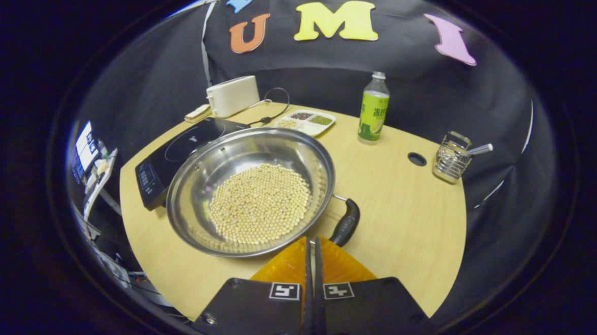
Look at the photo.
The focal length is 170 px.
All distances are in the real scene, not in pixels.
Input: Distance between the spot at column 319, row 85 and the spot at column 260, row 149 please
A rough figure will do. Tell me briefly.
Output: It's about 47 cm.
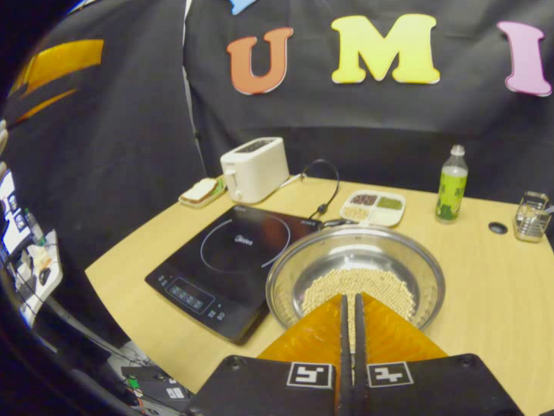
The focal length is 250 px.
Input: Distance between the spot at column 459, row 312 and the spot at column 245, row 299 please
A rough figure will do. Tell me briefly.
Output: It's about 36 cm.
